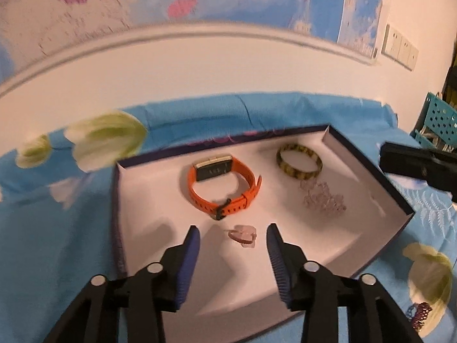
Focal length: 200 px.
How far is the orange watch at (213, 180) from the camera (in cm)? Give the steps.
Physical span: about 6.6 cm
Endpoints: (193, 165), (248, 206)
Span in the image = sqrt((248 - 193)^2 + (206 - 165)^2) = 69 px
Distance from the camera = focal length * physical span / span in the image = 200 * 6.6 / 69 = 19.1 cm
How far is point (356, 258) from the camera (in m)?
0.154
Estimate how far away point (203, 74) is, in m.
0.248
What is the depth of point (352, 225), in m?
0.183
